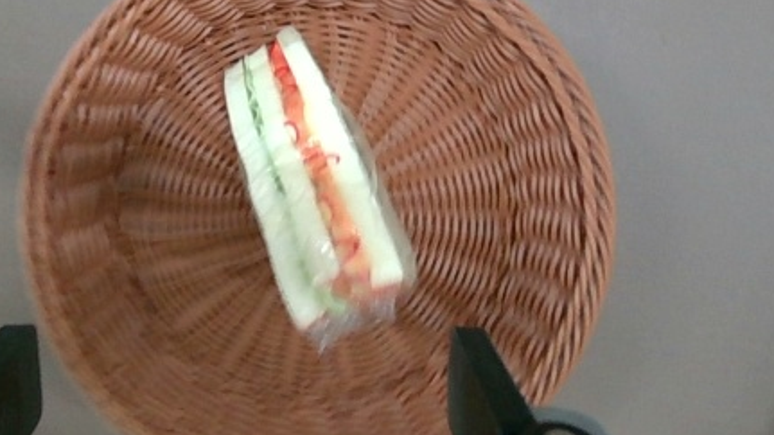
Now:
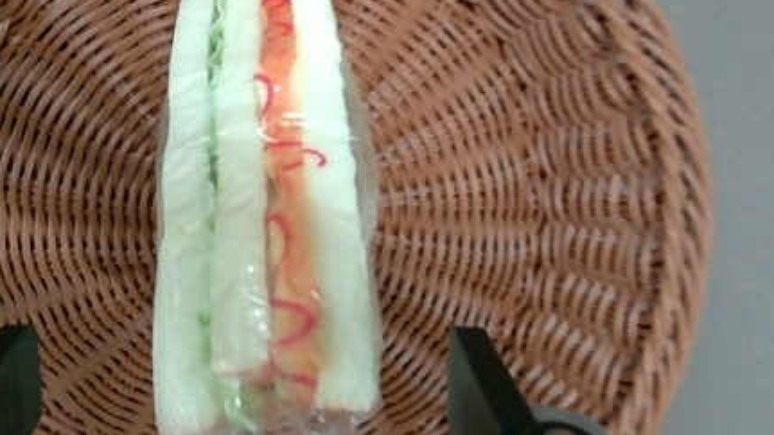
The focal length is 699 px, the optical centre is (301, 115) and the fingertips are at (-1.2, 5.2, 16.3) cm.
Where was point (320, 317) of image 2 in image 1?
[360, 240]
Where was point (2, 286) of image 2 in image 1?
[170, 307]
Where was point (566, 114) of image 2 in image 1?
[523, 134]
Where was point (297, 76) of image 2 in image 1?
[308, 115]
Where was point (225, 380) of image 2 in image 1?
[321, 289]
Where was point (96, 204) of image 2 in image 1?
[213, 234]
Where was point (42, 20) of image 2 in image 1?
[142, 130]
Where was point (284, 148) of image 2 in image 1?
[315, 158]
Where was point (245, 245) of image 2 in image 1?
[309, 216]
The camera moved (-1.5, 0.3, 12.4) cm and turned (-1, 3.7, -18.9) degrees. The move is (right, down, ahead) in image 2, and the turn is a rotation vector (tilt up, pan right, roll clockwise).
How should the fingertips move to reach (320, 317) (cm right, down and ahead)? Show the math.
Match in image 1: (360, 240)
Lens distortion: small
Without the rotation = (360, 240) rotated by (1, -3.7, 18.9) degrees = (274, 232)
Disparity in y = 232 - 317 = -85 px
Pixels from centre = 232 - 115 = 117 px
Depth = (focal length * move down - pixels from centre * move ahead) / disparity = (699 * 0.3 - 117 * 12.4) / (-85) = (209.7 - 1450.8) / (-85) = -1241.1 / (-85) = 14.6 cm
Right of the camera = (x - centre x) * depth / focal length = (320 - 301) * 14.6 / 699 = 0.4 cm
Down from the camera = (y - centre y) * depth / focal length = (317 - 115) * 14.6 / 699 = 4.2 cm
Offset = (right, down, depth) - fingertips = (0.4, 4.2, 14.6) - (-1.2, 5.2, 16.3) = (1.6, -1.0, -1.7) cm
Between the fingers? maybe
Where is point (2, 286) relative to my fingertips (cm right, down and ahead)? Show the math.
Match in image 1: (170, 307)
Lens distortion: small
Without the rotation = (170, 307) rotated by (1, -3.7, 18.9) degrees = (70, 237)
Disparity in x = 70 - 2 = 68 px
Pixels from centre = 70 - 301 = -231 px
Depth = (focal length * move right - pixels from centre * move ahead) / disparity = (699 * (-1.5) - (-231) * 12.4) / 68 = (-1048.5 - (-2864.4)) / 68 = 1815.9 / 68 = 26.7 cm
Right of the camera: about -11.5 cm
Down from the camera: about 6.6 cm
Offset = (right, down, depth) - fingertips = (-11.5, 6.6, 26.7) - (-1.2, 5.2, 16.3) = (-10.3, 1.4, 10.4) cm
Between the fingers? no
